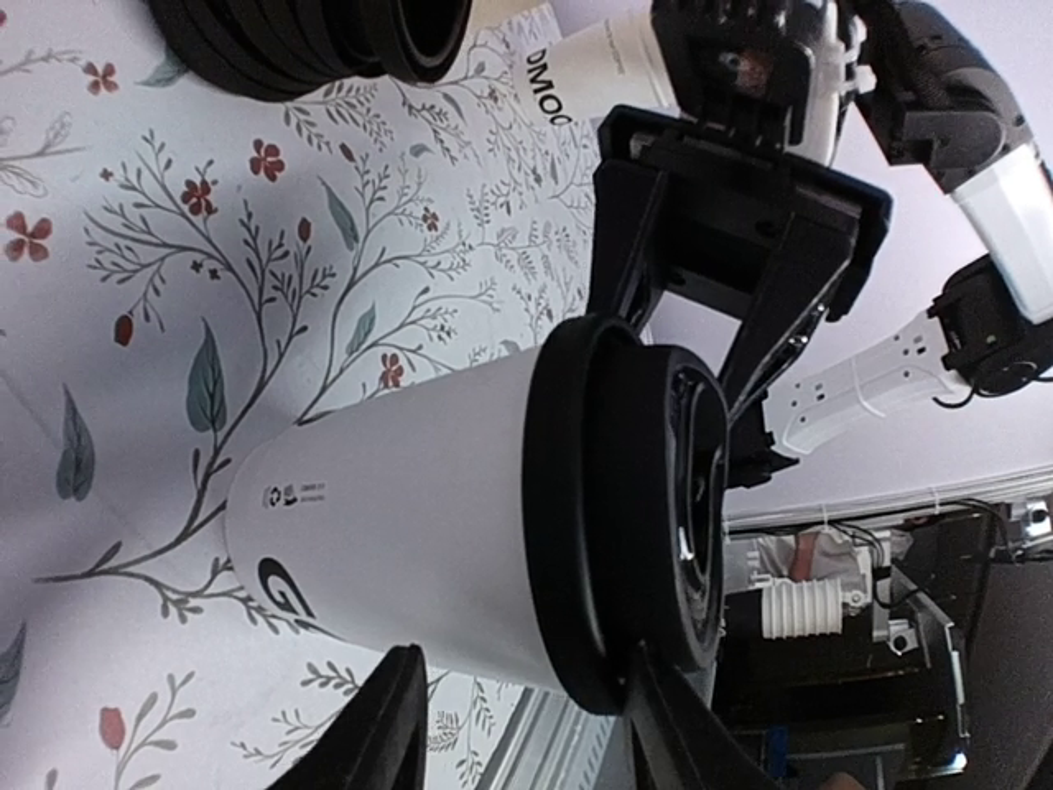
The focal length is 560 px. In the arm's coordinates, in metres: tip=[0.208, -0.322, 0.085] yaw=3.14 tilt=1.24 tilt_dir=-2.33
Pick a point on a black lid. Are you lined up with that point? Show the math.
Black lid: pixel (627, 418)
Going straight down, the gripper lands at: (523, 670)
Gap right in the picture ≈ -0.007 m (measured in the arm's xy plane; from this camera angle, the point appears right of the landing spot)
Gap up in the picture ≈ 0.043 m
Picture right, in the arm's axes = (cos(yaw), sin(yaw)) = (cos(3.14), sin(3.14)) = (-1.000, 0.002)
Picture up, in the arm's axes = (-sin(yaw), cos(yaw)) = (-0.002, -1.000)
Move = gap right × picture right + gap up × picture up = -0.007 × (-1.000, 0.002) + 0.043 × (-0.002, -1.000) = (0.007, -0.043) m
New position = tip + move = (0.208, -0.322) + (0.007, -0.043) = (0.215, -0.365) m
Distance to move = √(0.007² + (-0.043)²) = 0.044 m
Lined up (within 0.02 m)? 0.044 ≥ 0.02, so no
